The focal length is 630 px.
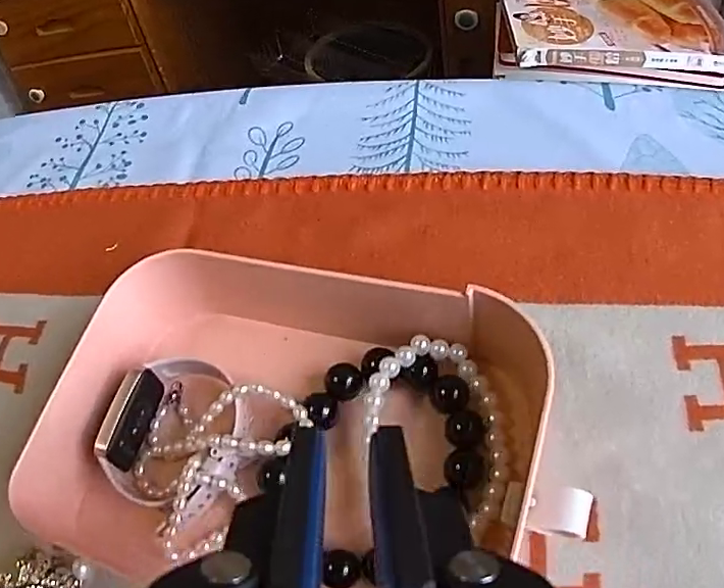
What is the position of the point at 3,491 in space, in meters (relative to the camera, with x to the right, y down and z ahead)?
(-0.165, 0.092, 0.244)

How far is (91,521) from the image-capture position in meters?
0.22

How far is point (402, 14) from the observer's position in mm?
1147

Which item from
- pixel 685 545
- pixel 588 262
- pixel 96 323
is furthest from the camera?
pixel 588 262

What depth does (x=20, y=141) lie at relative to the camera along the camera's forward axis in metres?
0.40

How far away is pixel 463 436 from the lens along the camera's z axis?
0.22 m

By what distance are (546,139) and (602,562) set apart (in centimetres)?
21.8

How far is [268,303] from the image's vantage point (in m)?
0.26

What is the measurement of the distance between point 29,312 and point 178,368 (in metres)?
0.12

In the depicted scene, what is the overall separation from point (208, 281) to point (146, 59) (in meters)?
0.88

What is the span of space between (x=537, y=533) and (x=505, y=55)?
49.8 centimetres

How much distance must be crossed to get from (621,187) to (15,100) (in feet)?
4.08

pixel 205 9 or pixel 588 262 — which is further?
pixel 205 9

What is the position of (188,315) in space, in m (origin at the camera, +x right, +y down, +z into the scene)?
(-0.077, 0.010, 0.269)

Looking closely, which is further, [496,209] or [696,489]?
[496,209]

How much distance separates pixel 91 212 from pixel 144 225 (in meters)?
0.04

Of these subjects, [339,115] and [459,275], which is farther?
[339,115]

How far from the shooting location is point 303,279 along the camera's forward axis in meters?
0.23

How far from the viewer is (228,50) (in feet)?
3.75

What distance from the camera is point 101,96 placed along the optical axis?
1045 millimetres

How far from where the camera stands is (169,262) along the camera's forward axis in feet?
0.82

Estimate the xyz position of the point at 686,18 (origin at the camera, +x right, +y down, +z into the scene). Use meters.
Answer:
(0.338, -0.281, 0.537)

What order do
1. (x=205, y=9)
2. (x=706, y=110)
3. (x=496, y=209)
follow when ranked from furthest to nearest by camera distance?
1. (x=205, y=9)
2. (x=706, y=110)
3. (x=496, y=209)
